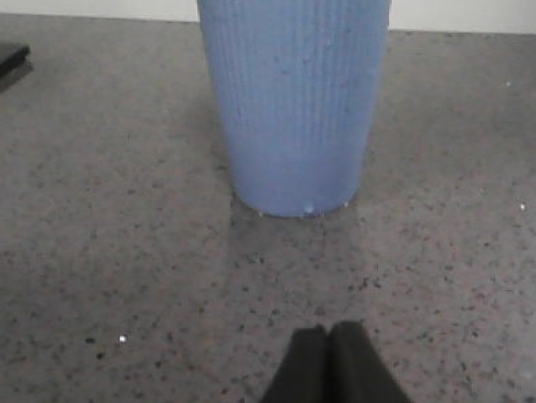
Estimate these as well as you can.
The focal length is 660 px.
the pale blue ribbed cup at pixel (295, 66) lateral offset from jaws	1.1 cm to the left
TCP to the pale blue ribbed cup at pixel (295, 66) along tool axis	14.2 cm
